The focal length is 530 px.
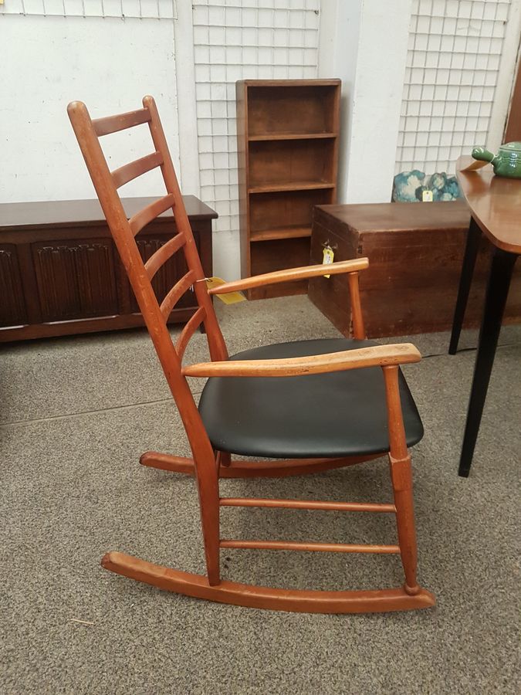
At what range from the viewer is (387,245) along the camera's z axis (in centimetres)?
218

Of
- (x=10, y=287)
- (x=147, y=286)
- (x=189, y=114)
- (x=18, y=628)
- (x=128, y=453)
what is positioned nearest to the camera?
(x=147, y=286)

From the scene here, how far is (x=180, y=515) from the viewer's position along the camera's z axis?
1413 mm

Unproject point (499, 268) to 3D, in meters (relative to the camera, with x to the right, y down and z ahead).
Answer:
(0.58, -0.19, 1.30)

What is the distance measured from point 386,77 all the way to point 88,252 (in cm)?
162

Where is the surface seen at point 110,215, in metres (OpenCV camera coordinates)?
(-0.24, -0.21, 0.87)

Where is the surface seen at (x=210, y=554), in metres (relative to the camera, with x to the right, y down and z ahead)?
(-0.10, 0.42, 1.10)

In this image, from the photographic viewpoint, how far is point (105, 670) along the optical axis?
1.03 meters

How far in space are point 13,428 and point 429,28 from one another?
2.72m

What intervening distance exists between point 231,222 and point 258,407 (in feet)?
6.28

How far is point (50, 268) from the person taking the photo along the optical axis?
2191 mm

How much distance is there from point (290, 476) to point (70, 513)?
601 mm

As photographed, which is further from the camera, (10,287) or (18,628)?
(10,287)

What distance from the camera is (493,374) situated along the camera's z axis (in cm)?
207

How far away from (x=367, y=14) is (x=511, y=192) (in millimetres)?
1347

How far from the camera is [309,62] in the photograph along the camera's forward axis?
2.68 meters

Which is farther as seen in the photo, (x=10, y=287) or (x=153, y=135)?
(x=10, y=287)

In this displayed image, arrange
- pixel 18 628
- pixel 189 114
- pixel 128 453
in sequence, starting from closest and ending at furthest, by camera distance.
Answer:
pixel 18 628
pixel 128 453
pixel 189 114

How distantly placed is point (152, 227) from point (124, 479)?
1119mm

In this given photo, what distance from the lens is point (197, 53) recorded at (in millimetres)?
2510

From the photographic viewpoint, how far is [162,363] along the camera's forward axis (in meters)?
0.95

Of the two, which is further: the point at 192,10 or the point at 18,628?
the point at 192,10

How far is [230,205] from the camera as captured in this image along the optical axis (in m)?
2.82
